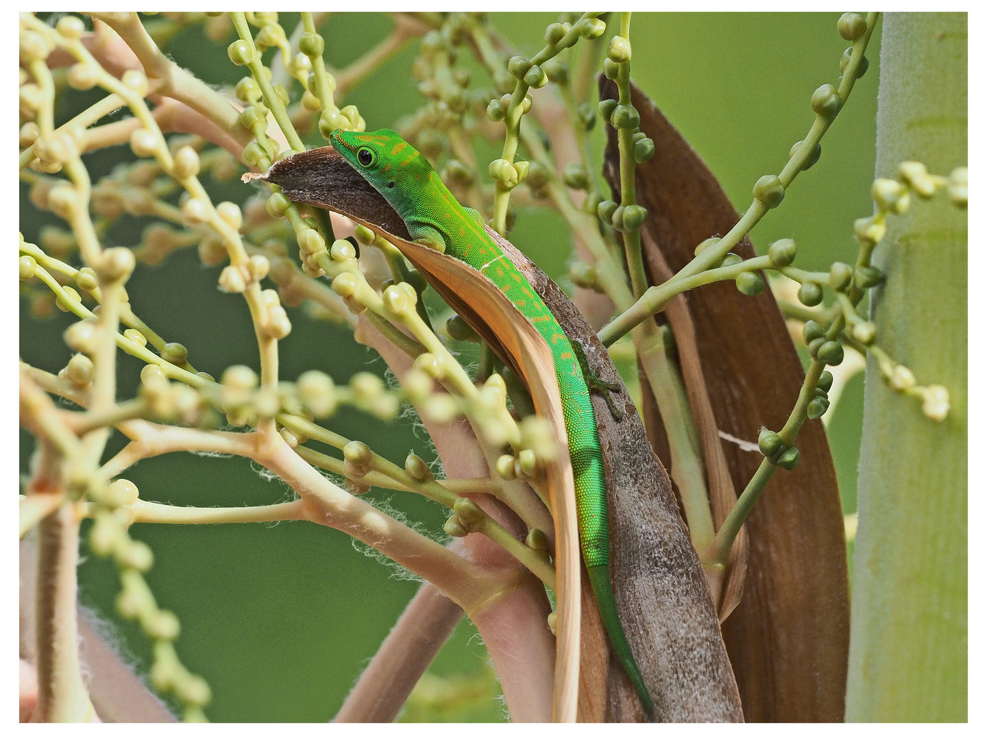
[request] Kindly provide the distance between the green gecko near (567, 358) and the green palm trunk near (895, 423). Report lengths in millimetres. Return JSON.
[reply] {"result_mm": 57}
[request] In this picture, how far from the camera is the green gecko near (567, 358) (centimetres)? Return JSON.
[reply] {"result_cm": 18.7}
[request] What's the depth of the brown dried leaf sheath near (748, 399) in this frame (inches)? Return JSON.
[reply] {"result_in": 8.4}
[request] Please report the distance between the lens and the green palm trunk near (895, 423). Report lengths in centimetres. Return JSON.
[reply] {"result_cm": 17.9}
